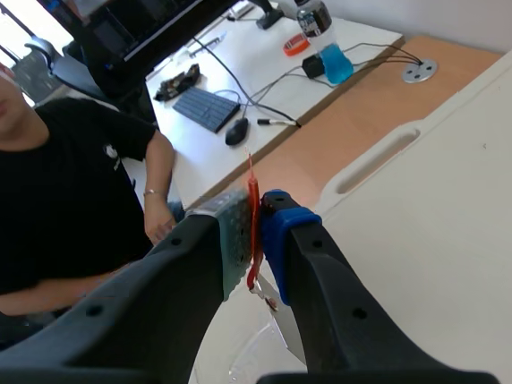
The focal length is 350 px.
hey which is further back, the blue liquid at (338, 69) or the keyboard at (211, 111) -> the keyboard
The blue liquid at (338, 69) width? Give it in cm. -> 6.1 cm
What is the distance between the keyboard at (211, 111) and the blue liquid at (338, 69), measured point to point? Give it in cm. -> 45.5 cm
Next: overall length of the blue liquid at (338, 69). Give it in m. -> 0.093 m
